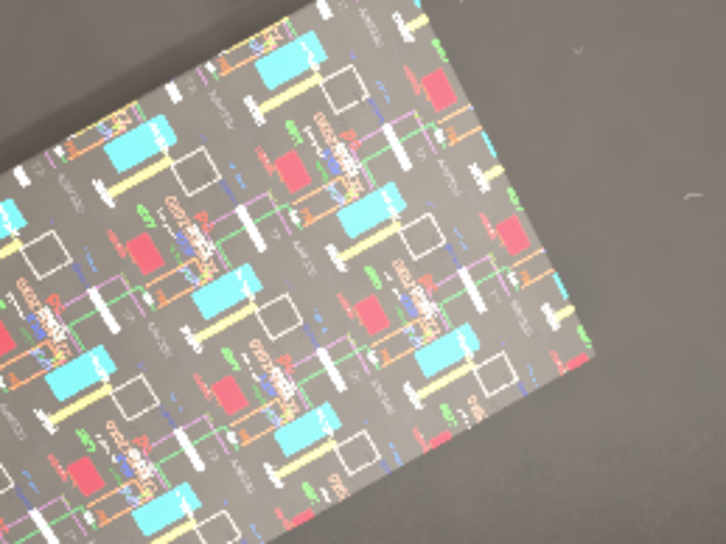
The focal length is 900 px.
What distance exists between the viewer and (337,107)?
0.311 m

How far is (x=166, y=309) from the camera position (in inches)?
12.29

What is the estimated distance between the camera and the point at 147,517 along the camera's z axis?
0.321 m

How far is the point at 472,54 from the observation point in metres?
0.331

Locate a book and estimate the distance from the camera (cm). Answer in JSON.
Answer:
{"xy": [203, 312], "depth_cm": 31.4}

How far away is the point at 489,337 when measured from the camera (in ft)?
1.081

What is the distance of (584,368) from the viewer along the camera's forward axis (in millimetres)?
354

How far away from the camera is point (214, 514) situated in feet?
1.065
